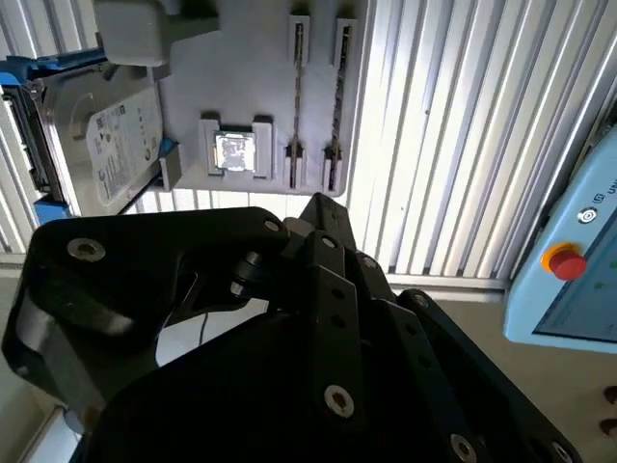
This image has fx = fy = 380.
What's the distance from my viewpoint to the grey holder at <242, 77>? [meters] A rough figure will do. 0.32 m
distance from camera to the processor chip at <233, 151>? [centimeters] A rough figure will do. 34 cm
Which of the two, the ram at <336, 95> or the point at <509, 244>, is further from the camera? the point at <509, 244>
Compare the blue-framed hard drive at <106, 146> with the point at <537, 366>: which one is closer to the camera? the blue-framed hard drive at <106, 146>
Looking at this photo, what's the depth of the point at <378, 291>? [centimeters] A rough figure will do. 11 cm
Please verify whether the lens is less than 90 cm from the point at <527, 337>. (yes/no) yes
